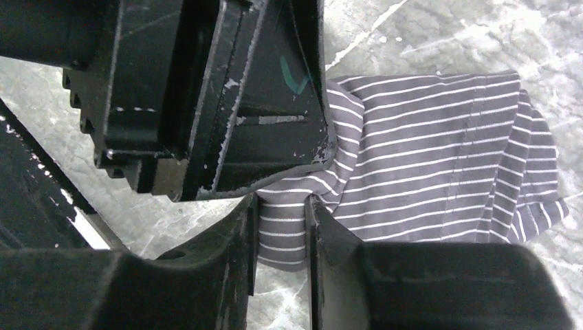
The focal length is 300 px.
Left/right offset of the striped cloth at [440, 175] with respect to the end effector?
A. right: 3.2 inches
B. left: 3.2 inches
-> A
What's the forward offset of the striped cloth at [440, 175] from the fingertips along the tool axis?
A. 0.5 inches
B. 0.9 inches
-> A
